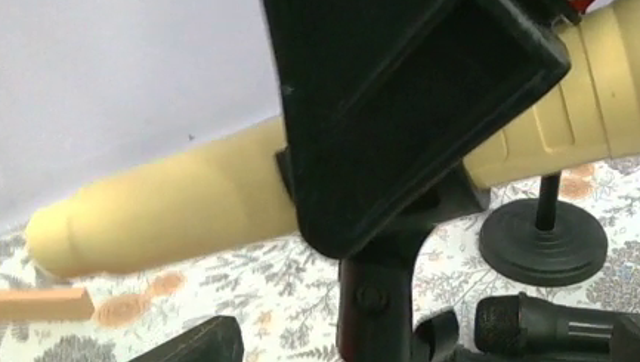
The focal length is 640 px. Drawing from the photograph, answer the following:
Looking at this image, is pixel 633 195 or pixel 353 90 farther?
pixel 633 195

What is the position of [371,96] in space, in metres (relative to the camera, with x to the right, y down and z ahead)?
(0.011, -0.017, 0.134)

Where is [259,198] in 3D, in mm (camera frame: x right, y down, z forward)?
(-15, 5, 172)

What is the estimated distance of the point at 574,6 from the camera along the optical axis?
12.7 centimetres

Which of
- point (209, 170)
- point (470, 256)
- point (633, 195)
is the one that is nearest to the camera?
point (209, 170)

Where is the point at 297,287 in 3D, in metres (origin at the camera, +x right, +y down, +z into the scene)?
(-0.017, 0.088, 0.531)

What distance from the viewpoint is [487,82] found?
0.394 feet

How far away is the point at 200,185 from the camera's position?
17.8 centimetres

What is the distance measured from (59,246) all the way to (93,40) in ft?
1.695

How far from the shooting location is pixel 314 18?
132mm

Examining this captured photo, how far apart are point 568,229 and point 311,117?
0.444m

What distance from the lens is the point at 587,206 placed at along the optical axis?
0.580 m

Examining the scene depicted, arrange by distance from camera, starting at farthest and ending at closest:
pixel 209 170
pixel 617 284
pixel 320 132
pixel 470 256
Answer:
pixel 470 256, pixel 617 284, pixel 209 170, pixel 320 132

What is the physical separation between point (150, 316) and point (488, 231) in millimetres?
287

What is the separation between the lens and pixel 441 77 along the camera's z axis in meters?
0.126

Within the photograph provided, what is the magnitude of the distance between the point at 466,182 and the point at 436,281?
0.380m

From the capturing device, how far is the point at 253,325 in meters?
0.498

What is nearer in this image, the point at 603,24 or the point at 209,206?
the point at 603,24

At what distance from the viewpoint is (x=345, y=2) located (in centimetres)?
12.8

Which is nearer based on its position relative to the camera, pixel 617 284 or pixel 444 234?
pixel 617 284

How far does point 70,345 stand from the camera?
50.9cm

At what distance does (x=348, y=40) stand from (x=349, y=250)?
5.0cm

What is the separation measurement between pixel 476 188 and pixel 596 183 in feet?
1.697
